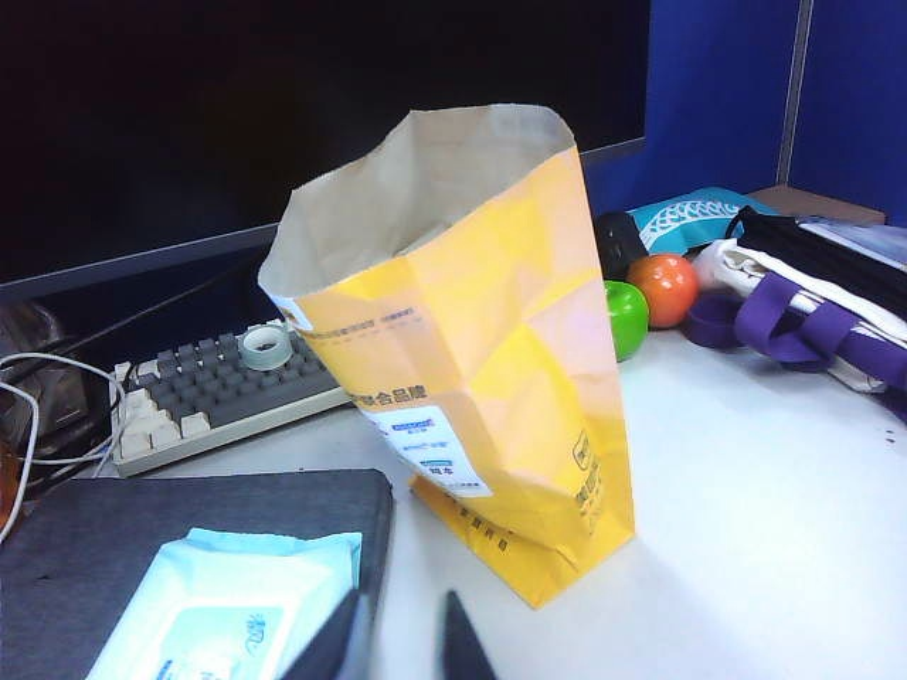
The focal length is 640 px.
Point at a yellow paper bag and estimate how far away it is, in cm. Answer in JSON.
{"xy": [432, 268], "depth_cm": 24.9}
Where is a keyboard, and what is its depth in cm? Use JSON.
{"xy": [196, 400], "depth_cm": 58.0}
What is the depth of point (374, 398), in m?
0.303
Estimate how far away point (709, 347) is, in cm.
64.4
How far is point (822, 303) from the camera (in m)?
0.561
